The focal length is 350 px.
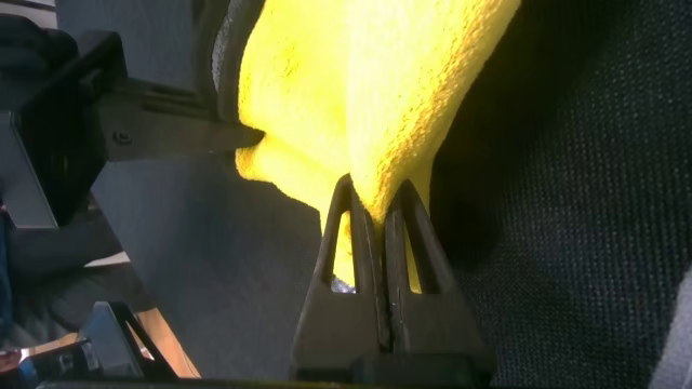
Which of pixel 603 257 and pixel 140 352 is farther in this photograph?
pixel 140 352

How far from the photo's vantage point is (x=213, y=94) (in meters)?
0.17

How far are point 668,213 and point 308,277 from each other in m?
0.15

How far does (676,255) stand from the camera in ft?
0.32

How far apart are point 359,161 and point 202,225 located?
20.6cm

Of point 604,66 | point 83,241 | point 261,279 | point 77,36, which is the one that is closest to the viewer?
point 604,66

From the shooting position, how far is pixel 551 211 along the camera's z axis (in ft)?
0.37

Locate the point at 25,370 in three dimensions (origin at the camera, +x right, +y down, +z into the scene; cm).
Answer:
(-35.5, 19.2, 38.9)

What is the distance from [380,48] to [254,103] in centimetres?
8.2

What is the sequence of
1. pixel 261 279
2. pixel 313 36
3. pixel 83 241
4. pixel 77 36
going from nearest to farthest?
pixel 313 36
pixel 261 279
pixel 77 36
pixel 83 241

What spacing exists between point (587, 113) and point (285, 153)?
11.8 centimetres

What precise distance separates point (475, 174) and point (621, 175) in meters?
0.04

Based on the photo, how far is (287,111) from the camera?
6.08 inches

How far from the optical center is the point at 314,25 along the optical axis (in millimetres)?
141

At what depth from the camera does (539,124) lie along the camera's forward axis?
11.3 centimetres

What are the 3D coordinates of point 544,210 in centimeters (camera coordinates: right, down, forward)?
(6.6, 0.4, 11.5)

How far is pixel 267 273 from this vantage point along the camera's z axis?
225mm

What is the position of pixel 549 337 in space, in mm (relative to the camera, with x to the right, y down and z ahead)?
(71, 48, 120)

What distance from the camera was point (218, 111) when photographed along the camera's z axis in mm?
166

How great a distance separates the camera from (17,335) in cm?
86.8

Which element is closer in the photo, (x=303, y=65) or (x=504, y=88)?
(x=504, y=88)

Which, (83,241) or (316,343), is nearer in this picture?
(316,343)

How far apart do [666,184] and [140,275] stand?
1.458 ft
